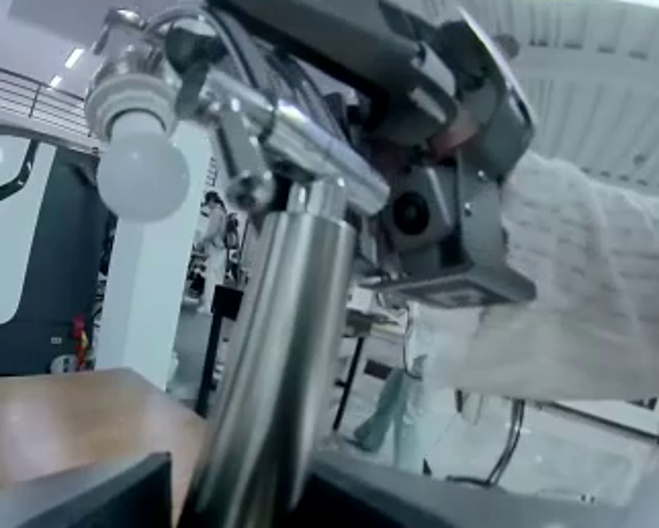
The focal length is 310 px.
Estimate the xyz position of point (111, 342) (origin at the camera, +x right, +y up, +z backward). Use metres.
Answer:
(-0.725, -0.263, -0.840)

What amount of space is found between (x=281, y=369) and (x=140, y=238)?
0.966 m

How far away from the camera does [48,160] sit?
816 mm

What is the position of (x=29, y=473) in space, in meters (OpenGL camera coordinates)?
(-0.237, -0.177, -0.138)

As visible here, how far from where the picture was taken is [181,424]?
32.0cm

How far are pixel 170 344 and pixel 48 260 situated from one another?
0.596 m

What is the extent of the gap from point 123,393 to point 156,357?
2.175 ft

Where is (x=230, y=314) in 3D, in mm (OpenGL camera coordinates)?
(-423, -217, -1277)

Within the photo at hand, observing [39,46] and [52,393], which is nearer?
[52,393]

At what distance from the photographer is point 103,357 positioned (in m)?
0.860

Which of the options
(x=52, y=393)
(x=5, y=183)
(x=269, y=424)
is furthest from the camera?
(x=5, y=183)

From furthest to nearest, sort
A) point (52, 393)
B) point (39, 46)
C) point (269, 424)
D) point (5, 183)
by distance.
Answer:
point (39, 46), point (5, 183), point (52, 393), point (269, 424)

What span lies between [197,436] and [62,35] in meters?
6.816

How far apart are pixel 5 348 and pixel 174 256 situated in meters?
0.768

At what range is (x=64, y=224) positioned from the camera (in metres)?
0.891

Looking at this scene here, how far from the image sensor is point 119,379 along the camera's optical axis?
36.7 cm

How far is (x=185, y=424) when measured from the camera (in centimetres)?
32.3

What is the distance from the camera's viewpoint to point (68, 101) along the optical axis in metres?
4.122

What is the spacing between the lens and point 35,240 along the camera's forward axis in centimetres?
79.3

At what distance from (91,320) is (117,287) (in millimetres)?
339

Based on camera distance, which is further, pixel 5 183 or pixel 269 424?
pixel 5 183

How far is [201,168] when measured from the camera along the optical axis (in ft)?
3.274
